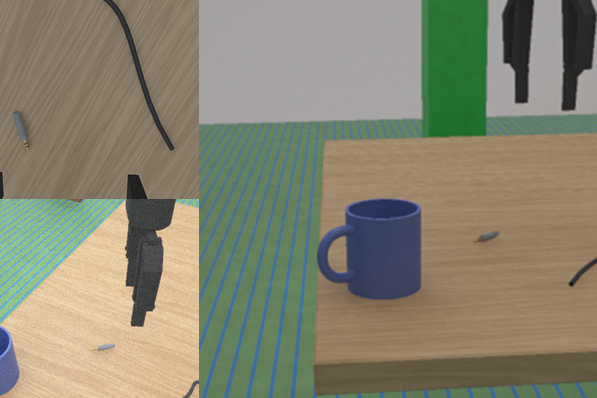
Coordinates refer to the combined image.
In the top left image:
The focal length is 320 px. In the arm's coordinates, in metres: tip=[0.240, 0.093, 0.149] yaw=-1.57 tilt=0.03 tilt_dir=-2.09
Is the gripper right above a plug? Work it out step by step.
Plug: pixel (21, 129)
Going straight down, the gripper lands at: (75, 101)
Gap right in the picture ≈ -0.053 m
Gap up in the picture ≈ -0.027 m
Picture right, in the arm's axes = (cos(yaw), sin(yaw)) = (cos(-1.57), sin(-1.57)) = (0.001, -1.000)
Picture up, in the arm's axes = (-sin(yaw), cos(yaw)) = (1.000, 0.001)
Move = gap right * picture right + gap up * picture up = -0.053 * (0.001, -1.000) + (-0.027) * (1.000, 0.001) = (-0.027, 0.053) m
Goal = tip + move = (0.240, 0.093) + (-0.027, 0.053) = (0.213, 0.146) m
Distance to move = sqrt((-0.027)^2 + 0.053^2) = 0.059 m
Lined up (within 0.02 m)? 0.059 >= 0.02, so no
